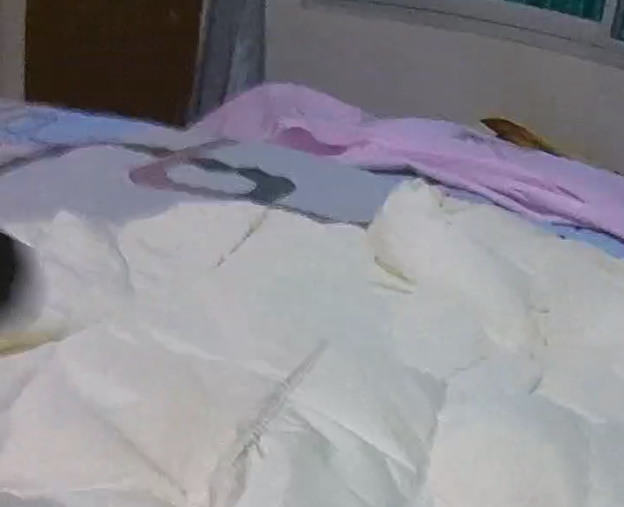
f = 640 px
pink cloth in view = yes
